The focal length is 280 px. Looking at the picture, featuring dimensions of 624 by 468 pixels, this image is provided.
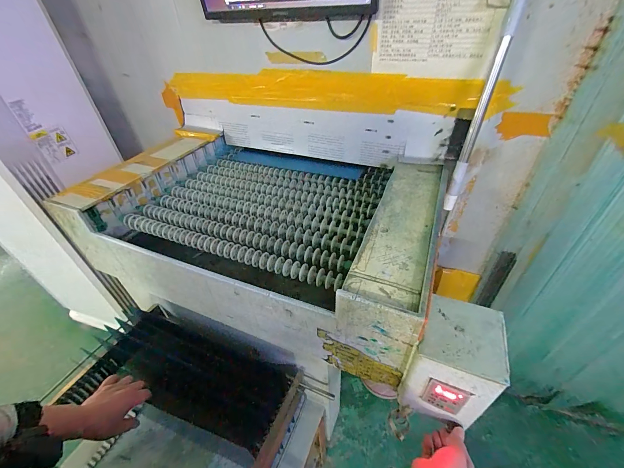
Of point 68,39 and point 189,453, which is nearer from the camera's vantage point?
point 189,453

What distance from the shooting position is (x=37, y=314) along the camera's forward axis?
2.011m

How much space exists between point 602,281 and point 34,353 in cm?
289.7

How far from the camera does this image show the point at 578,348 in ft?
3.639

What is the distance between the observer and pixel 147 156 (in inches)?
39.35

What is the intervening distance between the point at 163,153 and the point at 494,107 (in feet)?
3.519

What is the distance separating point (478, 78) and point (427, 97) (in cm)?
12.7

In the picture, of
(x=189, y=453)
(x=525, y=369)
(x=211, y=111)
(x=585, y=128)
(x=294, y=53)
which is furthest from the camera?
(x=525, y=369)

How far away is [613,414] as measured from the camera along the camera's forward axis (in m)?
1.262

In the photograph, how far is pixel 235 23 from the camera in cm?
91.7

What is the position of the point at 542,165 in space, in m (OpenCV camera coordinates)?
(0.638, -0.189, 0.766)

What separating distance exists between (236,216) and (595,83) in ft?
3.044

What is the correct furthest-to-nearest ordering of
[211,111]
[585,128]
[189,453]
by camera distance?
[211,111]
[189,453]
[585,128]

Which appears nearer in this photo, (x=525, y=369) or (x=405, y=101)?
(x=405, y=101)

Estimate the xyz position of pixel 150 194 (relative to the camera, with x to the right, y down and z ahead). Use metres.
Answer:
(-0.538, -0.131, 0.924)

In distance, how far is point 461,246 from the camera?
102.4 cm

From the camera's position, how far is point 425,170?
2.706ft

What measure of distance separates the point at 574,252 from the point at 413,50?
796 mm

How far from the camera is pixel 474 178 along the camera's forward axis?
872 mm

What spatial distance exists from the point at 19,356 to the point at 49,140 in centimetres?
160.6

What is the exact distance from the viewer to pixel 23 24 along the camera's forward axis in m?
1.188

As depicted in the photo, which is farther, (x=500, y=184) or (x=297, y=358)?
(x=500, y=184)

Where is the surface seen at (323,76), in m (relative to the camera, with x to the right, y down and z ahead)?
(0.038, -0.501, 0.883)
